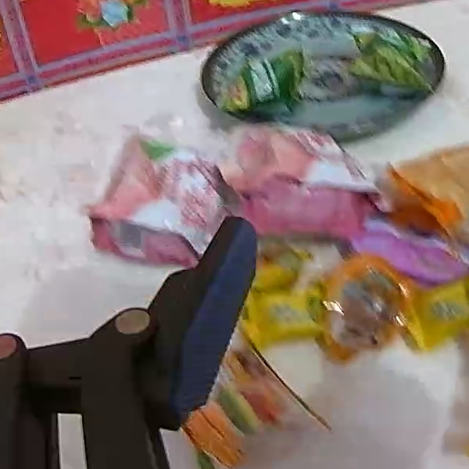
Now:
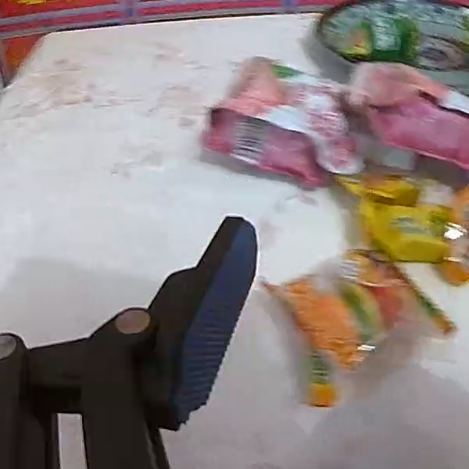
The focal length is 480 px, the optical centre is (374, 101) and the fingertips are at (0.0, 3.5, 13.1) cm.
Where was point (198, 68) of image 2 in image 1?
[95, 139]
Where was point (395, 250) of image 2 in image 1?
[275, 339]
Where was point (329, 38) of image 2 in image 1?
[212, 91]
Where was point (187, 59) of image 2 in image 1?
[84, 130]
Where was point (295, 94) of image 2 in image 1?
[169, 179]
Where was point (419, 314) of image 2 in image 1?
[295, 410]
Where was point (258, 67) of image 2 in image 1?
[132, 154]
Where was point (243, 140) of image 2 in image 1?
[125, 238]
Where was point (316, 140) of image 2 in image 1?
[188, 235]
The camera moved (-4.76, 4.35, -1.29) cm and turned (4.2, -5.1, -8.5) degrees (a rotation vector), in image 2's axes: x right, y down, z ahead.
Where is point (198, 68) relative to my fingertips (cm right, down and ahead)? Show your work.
Same point in image 1: (95, 139)
Lens distortion: large, but it has little effect on this depth
With the camera's turn undone = (95, 139) rotated by (-4.2, 5.1, 8.5) degrees = (143, 135)
Parallax in y = 135 - 68 = 67 px
Pixels from centre = 135 - 101 = 34 px
Depth = (focal length × move down - pixels from centre × move ahead) / parallax = (480 × 4.35 - 34 × (-1.29)) / 67 = (2088 - (-43.86)) / 67 = 2131.86 / 67 = 31.8 cm
Right of the camera ≈ -12.2 cm
Down from the camera ≈ -2.3 cm
From the fingertips = (right, down, depth) - fingertips = (-12.2, -2.3, 31.8) - (0.0, 3.5, 13.1) = (-12.2, -5.8, 18.7) cm
Between the fingers? no
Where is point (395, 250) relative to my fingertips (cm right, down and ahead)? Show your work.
Same point in image 1: (275, 339)
Lens distortion: too large to triangulate
Depth by eye ≈ 18.2 cm
Right of the camera ≈ 0.8 cm
Down from the camera ≈ 5.9 cm
From the fingertips = (right, down, depth) - fingertips = (0.8, 5.9, 18.2) - (0.0, 3.5, 13.1) = (0.8, 2.4, 5.1) cm
Between the fingers? no
